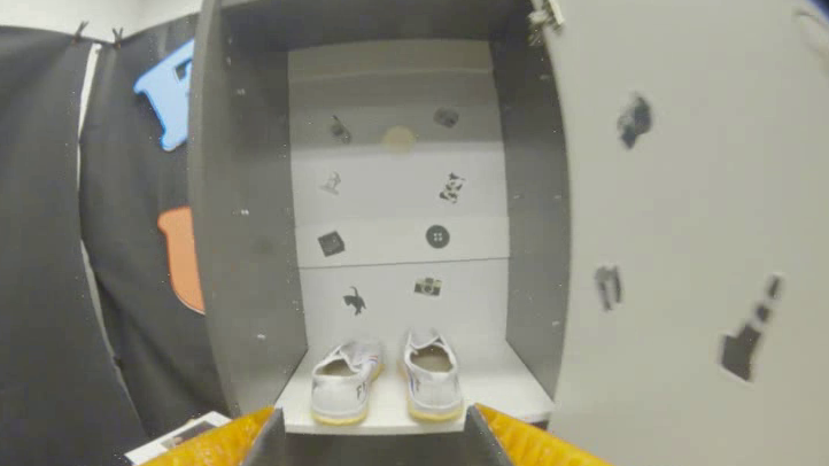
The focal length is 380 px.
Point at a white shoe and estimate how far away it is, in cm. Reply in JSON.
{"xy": [346, 398], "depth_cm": 39.3}
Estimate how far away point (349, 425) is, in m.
0.39
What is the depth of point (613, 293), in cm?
25.9
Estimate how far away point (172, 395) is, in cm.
89.2
